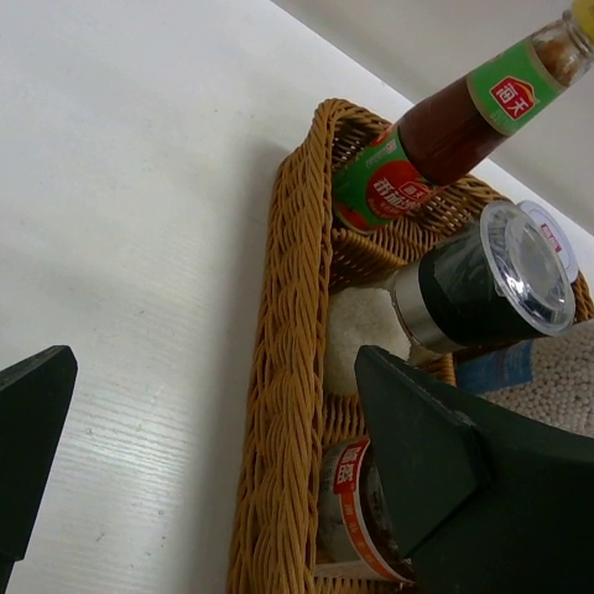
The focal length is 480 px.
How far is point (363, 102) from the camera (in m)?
0.475
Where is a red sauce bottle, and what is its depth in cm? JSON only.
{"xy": [453, 129], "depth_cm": 26.7}
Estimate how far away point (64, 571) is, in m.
0.196
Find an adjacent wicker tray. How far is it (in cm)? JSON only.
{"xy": [293, 421], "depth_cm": 21.5}
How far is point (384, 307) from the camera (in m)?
0.249
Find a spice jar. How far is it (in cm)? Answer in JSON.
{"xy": [568, 383], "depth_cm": 24.1}
